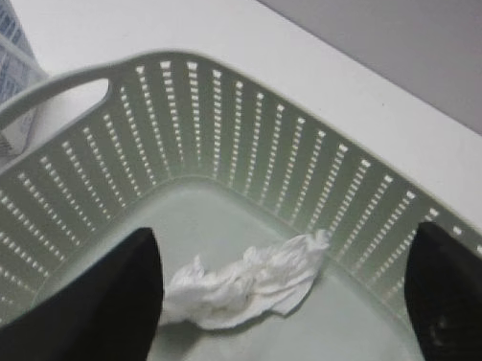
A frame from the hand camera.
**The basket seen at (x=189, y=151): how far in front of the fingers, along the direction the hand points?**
about 0.136 m

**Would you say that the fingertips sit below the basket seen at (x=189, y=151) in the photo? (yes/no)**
yes

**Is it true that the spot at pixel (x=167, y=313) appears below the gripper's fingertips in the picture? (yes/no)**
yes

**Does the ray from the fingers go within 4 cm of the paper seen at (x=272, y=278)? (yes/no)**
no

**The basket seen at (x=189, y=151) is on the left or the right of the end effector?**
left

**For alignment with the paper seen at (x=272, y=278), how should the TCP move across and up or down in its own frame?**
left by 0.006 m, then down by 0.070 m

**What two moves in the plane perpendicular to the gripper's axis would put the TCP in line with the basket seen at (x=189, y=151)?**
left by 0.051 m, then down by 0.024 m

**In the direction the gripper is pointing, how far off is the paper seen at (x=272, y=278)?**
about 0.086 m

